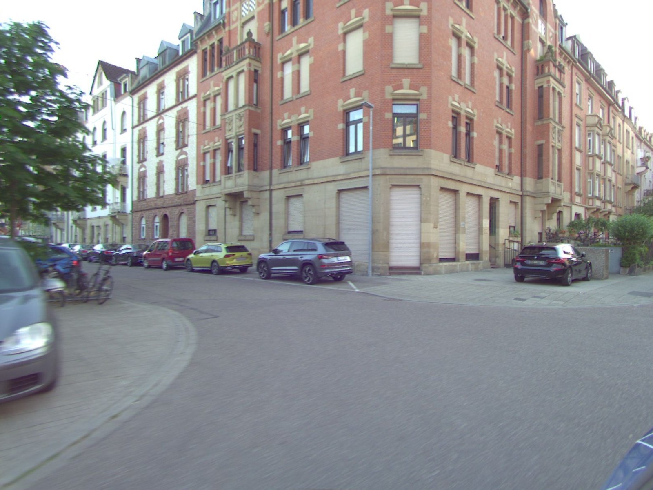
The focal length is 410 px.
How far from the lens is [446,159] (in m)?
18.3

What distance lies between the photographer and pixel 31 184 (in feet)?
39.1

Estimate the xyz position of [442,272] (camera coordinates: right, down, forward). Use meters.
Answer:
(5.13, 1.17, 17.95)

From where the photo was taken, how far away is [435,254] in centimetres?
1773

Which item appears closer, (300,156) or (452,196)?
(452,196)

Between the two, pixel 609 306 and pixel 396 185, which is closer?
pixel 609 306

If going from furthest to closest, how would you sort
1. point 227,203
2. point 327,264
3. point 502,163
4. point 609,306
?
point 227,203
point 502,163
point 327,264
point 609,306

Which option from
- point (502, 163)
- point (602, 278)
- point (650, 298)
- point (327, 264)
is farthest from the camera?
point (502, 163)

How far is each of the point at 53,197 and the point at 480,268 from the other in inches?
712

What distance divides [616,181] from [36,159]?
49150 millimetres

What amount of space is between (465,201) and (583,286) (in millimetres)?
7384

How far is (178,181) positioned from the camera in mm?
30961

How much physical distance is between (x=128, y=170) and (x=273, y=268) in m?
27.5

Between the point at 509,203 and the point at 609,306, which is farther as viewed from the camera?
the point at 509,203

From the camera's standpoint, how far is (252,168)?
22938 millimetres

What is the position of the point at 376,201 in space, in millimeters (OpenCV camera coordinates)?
(2174, -1827, 17613)

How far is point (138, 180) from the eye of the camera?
36121mm

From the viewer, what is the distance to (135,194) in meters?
36.4

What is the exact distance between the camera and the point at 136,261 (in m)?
26.4

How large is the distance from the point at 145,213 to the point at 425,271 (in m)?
26.7

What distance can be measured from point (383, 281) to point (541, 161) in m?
18.8

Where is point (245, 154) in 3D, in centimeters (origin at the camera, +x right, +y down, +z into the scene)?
(-459, -489, 2277)

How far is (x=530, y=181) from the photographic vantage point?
24677mm
